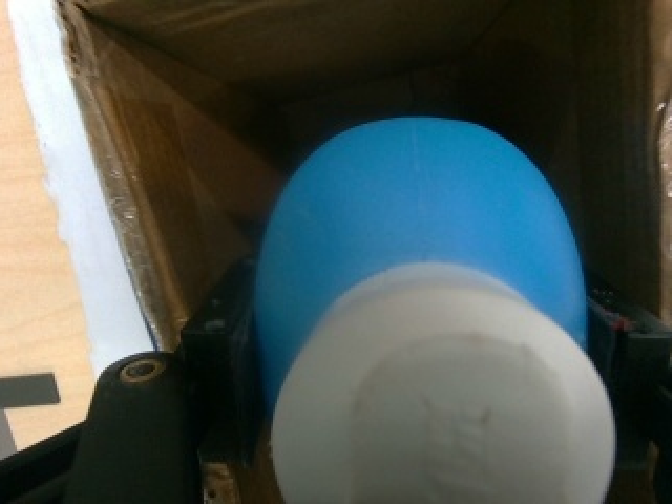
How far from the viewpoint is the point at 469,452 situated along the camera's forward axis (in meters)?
0.053

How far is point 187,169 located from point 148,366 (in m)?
0.061

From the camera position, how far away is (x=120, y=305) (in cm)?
27.7

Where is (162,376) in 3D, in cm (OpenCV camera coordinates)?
(-2.5, 1.8, 6.8)

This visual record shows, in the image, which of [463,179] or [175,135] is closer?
[463,179]

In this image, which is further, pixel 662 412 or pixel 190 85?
pixel 190 85

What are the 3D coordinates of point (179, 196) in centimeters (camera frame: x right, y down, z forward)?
(-3.7, -1.3, 10.9)

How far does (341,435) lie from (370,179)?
1.56 inches

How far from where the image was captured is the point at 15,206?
0.282m

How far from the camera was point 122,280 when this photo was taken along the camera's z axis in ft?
0.897

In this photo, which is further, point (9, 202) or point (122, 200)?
point (9, 202)

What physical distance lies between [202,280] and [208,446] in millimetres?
31

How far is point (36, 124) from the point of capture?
266mm

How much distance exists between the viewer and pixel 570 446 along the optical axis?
5.2 centimetres

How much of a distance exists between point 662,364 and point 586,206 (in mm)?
52

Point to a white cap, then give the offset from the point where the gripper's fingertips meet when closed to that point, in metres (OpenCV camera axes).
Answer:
[439, 395], offset (-0.004, 0.010, -0.059)

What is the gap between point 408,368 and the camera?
0.053 m

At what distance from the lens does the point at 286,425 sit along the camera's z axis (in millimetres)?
56
